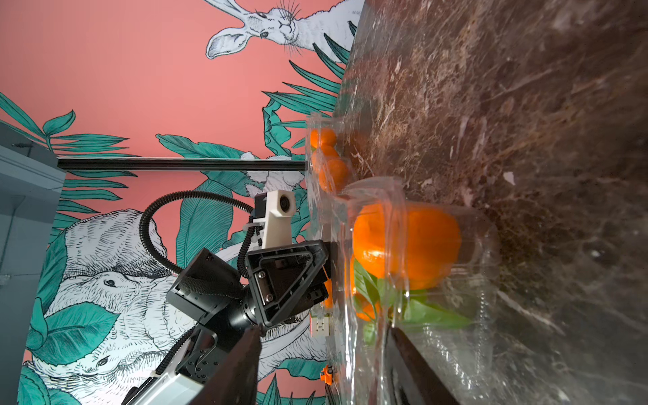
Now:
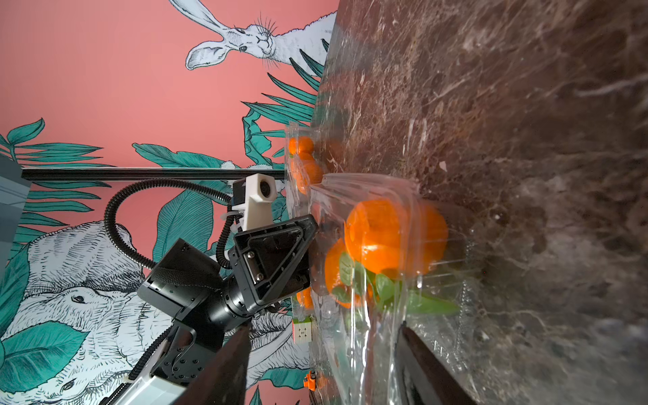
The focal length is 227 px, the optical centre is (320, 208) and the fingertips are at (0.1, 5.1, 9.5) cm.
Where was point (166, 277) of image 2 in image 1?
[192, 286]
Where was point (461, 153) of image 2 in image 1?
[539, 165]
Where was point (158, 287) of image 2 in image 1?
[185, 293]
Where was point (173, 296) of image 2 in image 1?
[198, 302]
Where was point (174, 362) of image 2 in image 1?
[197, 363]
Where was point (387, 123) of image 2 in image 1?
[429, 119]
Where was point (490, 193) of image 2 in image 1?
[585, 222]
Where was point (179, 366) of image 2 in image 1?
[201, 366]
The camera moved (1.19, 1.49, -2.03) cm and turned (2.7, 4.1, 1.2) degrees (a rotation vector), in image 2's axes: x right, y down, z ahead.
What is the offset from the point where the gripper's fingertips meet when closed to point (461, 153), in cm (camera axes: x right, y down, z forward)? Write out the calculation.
Match in image 1: (539, 165)
Lens distortion: small
Corrected for the turn = (539, 165) rotated by (-2.7, -4.1, -1.2) degrees = (507, 174)
Disparity in x = 507 - 461 = 46 px
Pixels from centre = 507 - 320 = 187 px
Depth = (focal length * move right - pixels from centre * move ahead) / disparity = (227 * 1.19 - 187 * (-2.03)) / 46 = (270.13 - (-379.61)) / 46 = 649.74 / 46 = 14.1 cm
Right of the camera: about 8.7 cm
Down from the camera: about -3.2 cm
Offset = (right, down, depth) - fingertips = (8.7, -3.2, 14.1) - (0.1, 5.1, 9.5) = (8.6, -8.3, 4.6) cm
If I closed now, would that point be between the fingertips? no
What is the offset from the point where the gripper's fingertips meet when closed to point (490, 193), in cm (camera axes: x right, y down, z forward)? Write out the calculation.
Match in image 1: (585, 222)
Lens distortion: small
Corrected for the turn = (585, 222) rotated by (-2.7, -4.1, -1.2) degrees = (551, 226)
Disparity in x = 551 - 490 = 61 px
Pixels from centre = 551 - 320 = 231 px
Depth = (focal length * move right - pixels from centre * move ahead) / disparity = (227 * 1.19 - 231 * (-2.03)) / 61 = (270.13 - (-468.93)) / 61 = 739.06 / 61 = 12.1 cm
Right of the camera = (x - centre x) * depth / focal length = (490 - 320) * 12.1 / 227 = 9.1 cm
Down from the camera = (y - centre y) * depth / focal length = (193 - 208) * 12.1 / 227 = -0.8 cm
Offset = (right, down, depth) - fingertips = (9.1, -0.8, 12.1) - (0.1, 5.1, 9.5) = (9.0, -5.9, 2.6) cm
If I closed now, would that point be between the fingertips? no
